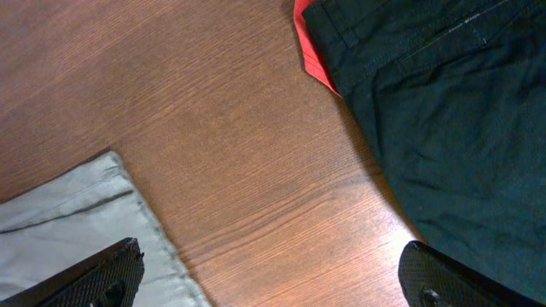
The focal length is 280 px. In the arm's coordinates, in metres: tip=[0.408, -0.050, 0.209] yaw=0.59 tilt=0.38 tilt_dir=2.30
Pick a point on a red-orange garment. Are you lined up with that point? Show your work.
Red-orange garment: pixel (316, 66)
Spot straight below the gripper: (282, 172)
Gap right in the picture ≈ 0.035 m
Gap up in the picture ≈ 0.115 m
Picture right, in the arm's axes = (cos(yaw), sin(yaw)) = (cos(0.59), sin(0.59)) = (0.831, 0.556)
Picture up, in the arm's axes = (-sin(yaw), cos(yaw)) = (-0.556, 0.831)
Move = gap right · picture right + gap up · picture up = 0.035 · (0.831, 0.556) + 0.115 · (-0.556, 0.831) = (-0.035, 0.115) m
Target = tip + move = (0.408, -0.050) + (-0.035, 0.115) = (0.373, 0.065) m
Distance to move = √((-0.035)² + 0.115²) = 0.120 m
Lined up (within 0.02 m)? 0.120 ≥ 0.02, so no
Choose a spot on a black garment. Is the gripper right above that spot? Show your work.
Black garment: pixel (437, 60)
Spot straight below the gripper: (282, 172)
Gap right in the picture ≈ 0.145 m
Gap up in the picture ≈ 0.114 m
Picture right, in the arm's axes = (cos(yaw), sin(yaw)) = (cos(0.59), sin(0.59)) = (0.831, 0.556)
Picture up, in the arm's axes = (-sin(yaw), cos(yaw)) = (-0.556, 0.831)
Move = gap right · picture right + gap up · picture up = 0.145 · (0.831, 0.556) + 0.114 · (-0.556, 0.831) = (0.057, 0.175) m
Target = tip + move = (0.408, -0.050) + (0.057, 0.175) = (0.465, 0.125) m
Distance to move = √(0.057² + 0.175²) = 0.184 m
Lined up (within 0.02 m)? 0.184 ≥ 0.02, so no
